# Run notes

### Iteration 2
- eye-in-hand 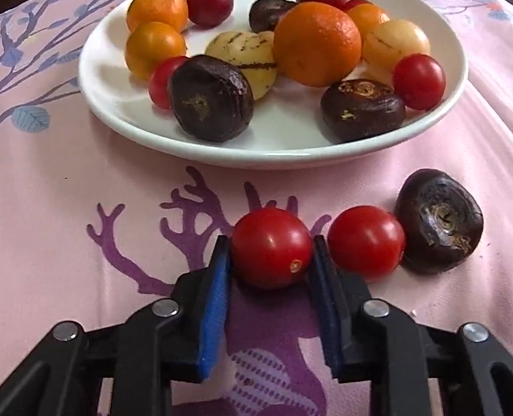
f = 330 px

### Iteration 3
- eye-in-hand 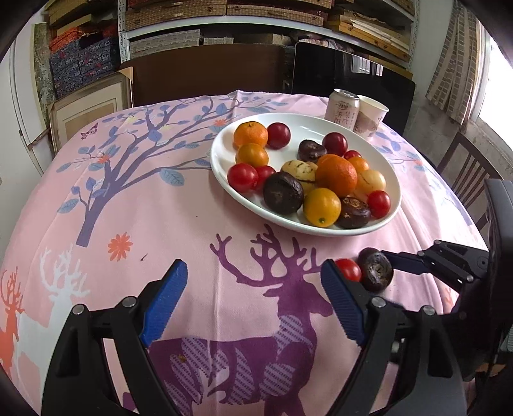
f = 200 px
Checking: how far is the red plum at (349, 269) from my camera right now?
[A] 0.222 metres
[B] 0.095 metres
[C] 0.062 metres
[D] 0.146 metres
D
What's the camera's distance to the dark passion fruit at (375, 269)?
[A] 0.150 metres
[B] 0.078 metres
A
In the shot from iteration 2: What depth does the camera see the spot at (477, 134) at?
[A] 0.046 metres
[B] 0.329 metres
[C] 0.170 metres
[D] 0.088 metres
C
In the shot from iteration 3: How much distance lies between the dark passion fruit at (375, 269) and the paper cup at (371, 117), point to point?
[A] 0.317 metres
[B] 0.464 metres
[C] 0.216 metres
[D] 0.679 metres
A
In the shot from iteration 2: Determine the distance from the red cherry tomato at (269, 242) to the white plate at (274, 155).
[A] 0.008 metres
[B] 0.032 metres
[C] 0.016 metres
B
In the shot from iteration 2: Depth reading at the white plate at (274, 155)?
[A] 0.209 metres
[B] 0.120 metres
B
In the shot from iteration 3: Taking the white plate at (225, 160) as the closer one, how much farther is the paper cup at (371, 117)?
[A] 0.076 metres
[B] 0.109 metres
A
